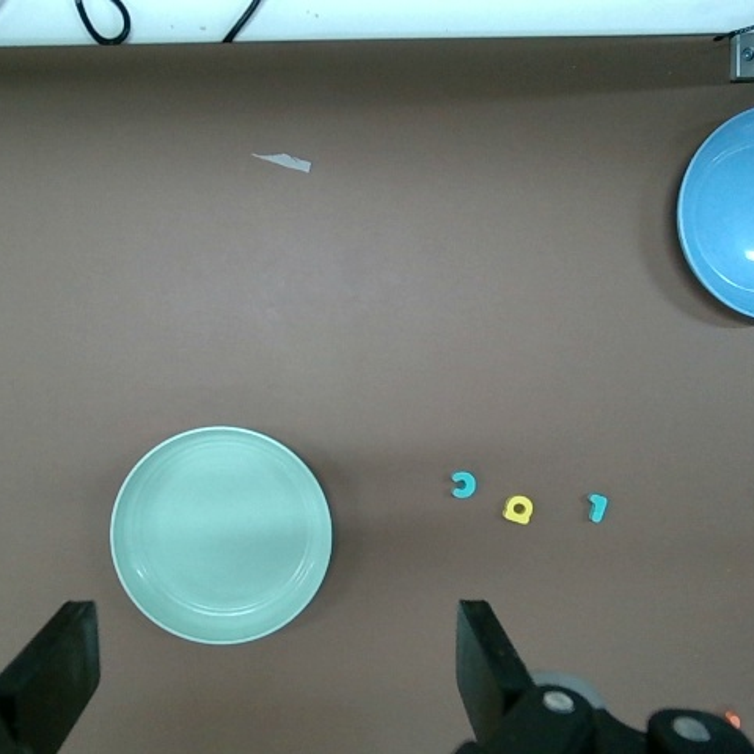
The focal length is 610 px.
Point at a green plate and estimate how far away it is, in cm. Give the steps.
Position in the image: (220, 525)
Edges: (110, 535), (330, 535)
Size in pixels = 330 - 110 = 220 px
Actual size ≈ 19.7 cm
Depth = focal length * actual size / size in pixels = 610 * 19.7 / 220 = 54.6 cm
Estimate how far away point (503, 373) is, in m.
0.569
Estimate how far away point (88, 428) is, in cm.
56.2
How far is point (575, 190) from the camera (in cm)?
56.4
